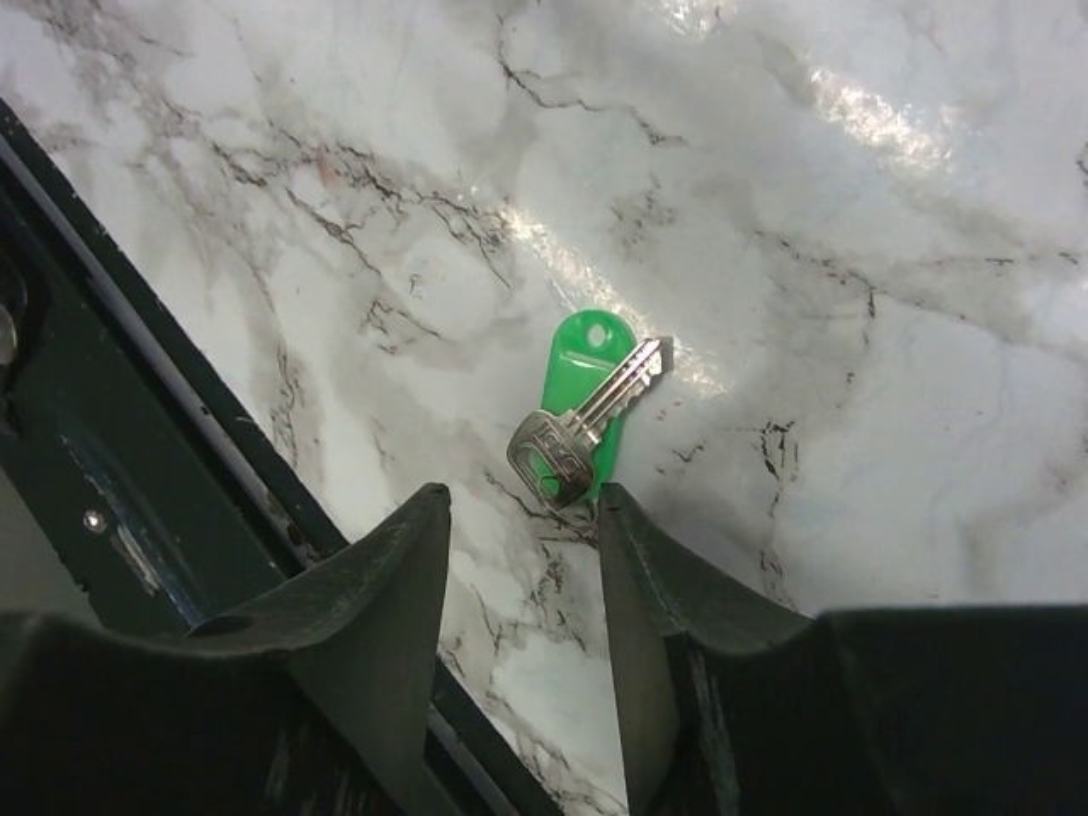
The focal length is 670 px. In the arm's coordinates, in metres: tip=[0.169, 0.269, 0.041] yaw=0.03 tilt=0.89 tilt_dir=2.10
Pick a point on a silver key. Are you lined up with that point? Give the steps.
Silver key: at (549, 441)
Where the gripper would land if lowered straight down: (574, 478)
Offset right in the picture ≈ -0.007 m
Offset up in the picture ≈ 0.009 m
Picture right, in the arm's axes = (cos(yaw), sin(yaw)) = (cos(0.03), sin(0.03)) = (1.000, 0.030)
Picture up, in the arm's axes = (-sin(yaw), cos(yaw)) = (-0.030, 1.000)
Move = offset right × picture right + offset up × picture up = -0.007 × (1.000, 0.030) + 0.009 × (-0.030, 1.000) = (-0.007, 0.009) m
Target = tip + move = (0.169, 0.269) + (-0.007, 0.009) = (0.162, 0.278) m
Length of the move = √((-0.007)² + 0.009²) = 0.011 m
Lined up (within 0.02 m)? 0.011 < 0.02, so yes
